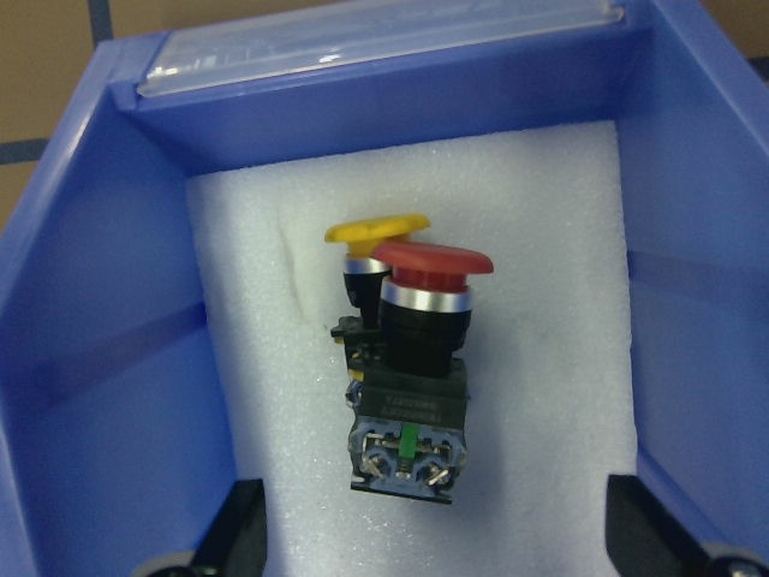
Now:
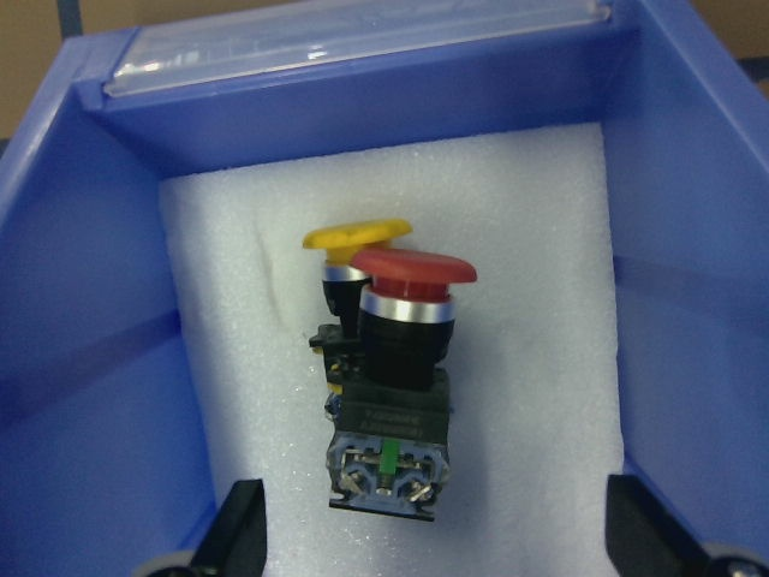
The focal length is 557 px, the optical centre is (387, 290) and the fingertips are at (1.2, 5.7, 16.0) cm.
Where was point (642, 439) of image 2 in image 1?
[655, 430]
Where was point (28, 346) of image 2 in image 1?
[64, 334]
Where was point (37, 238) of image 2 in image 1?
[75, 232]
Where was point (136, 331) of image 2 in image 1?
[164, 321]
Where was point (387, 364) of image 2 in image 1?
[406, 352]
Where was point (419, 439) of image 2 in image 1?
[437, 424]
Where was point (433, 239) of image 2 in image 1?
[450, 234]
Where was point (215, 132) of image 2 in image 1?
[241, 132]
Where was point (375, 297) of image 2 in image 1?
[395, 287]
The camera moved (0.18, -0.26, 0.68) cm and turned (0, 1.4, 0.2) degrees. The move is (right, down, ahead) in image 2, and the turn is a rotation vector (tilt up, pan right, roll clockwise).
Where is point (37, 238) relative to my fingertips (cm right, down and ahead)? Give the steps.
Same point in image 1: (75, 232)
Lens distortion: small
With the camera's turn undone = (75, 232) rotated by (0, -1.4, -0.2) degrees = (57, 232)
Parallax in x = 57 - 37 = 20 px
Pixels from centre = 57 - 387 = -330 px
Depth = (focal length * move right - pixels from centre * move ahead) / parallax = (557 * 0.18 - (-330) * 0.68) / 20 = (100.26 - (-224.4)) / 20 = 324.66 / 20 = 16.2 cm
Right of the camera = (x - centre x) * depth / focal length = (37 - 387) * 16.2 / 557 = -10.2 cm
Down from the camera = (y - centre y) * depth / focal length = (238 - 290) * 16.2 / 557 = -1.5 cm
From the fingertips = (right, down, depth) - fingertips = (-10.2, -1.5, 16.2) - (1.2, 5.7, 16.0) = (-11.4, -7.2, 0.2) cm
Would the fingertips close on that exact spot? no
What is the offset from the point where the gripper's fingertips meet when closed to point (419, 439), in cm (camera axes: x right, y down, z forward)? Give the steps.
Same point in image 1: (437, 424)
Lens distortion: small
With the camera's turn undone = (437, 424) rotated by (0, -1.4, -0.2) degrees = (424, 424)
Parallax in y = 424 - 439 = -15 px
Pixels from centre = 424 - 290 = 134 px
Depth = (focal length * move down - pixels from centre * move ahead) / parallax = (557 * (-0.26) - 134 * 0.68) / (-15) = (-144.82 - 91.12) / (-15) = -235.94 / (-15) = 15.7 cm
Right of the camera = (x - centre x) * depth / focal length = (419 - 387) * 15.7 / 557 = 0.9 cm
Down from the camera = (y - centre y) * depth / focal length = (439 - 290) * 15.7 / 557 = 4.2 cm
From the fingertips = (right, down, depth) - fingertips = (0.9, 4.2, 15.7) - (1.2, 5.7, 16.0) = (-0.3, -1.5, -0.3) cm
Would the fingertips close on that exact spot? maybe
